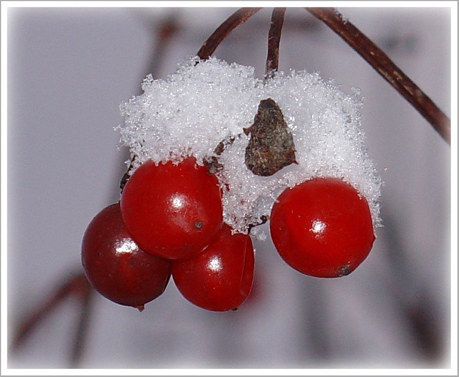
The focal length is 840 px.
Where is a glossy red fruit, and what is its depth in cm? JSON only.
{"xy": [120, 263], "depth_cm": 7.5}
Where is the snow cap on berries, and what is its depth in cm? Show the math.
Location: (234, 111)
Endpoints: (121, 108), (367, 154)
Size in pixels = √((367 − 121)² + (154 − 108)²) = 250 px
Physical size ≈ 2.2 cm
Depth = focal length × physical size / size in pixels = 840 × 2.2 / 250 = 7.4 cm
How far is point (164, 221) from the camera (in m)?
0.07
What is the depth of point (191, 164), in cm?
7.2
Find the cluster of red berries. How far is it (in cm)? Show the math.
Location: (207, 244)
Endpoints: (84, 247), (370, 226)
Size in pixels = √((370 − 84)² + (247 − 226)²) = 287 px
Physical size ≈ 2.5 cm
Depth = focal length × physical size / size in pixels = 840 × 2.5 / 287 = 7.3 cm
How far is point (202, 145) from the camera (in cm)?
7.2
